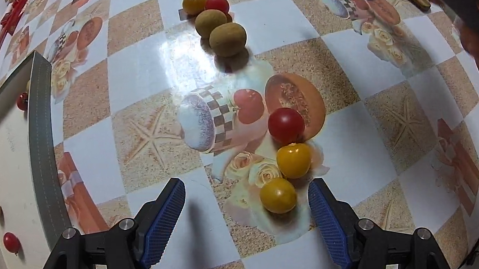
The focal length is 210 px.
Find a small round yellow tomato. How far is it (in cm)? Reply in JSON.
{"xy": [278, 195], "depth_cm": 11.4}
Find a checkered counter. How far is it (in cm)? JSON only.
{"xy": [133, 34], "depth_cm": 17.9}
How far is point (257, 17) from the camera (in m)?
0.178
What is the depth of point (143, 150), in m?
0.143
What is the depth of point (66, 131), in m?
0.150
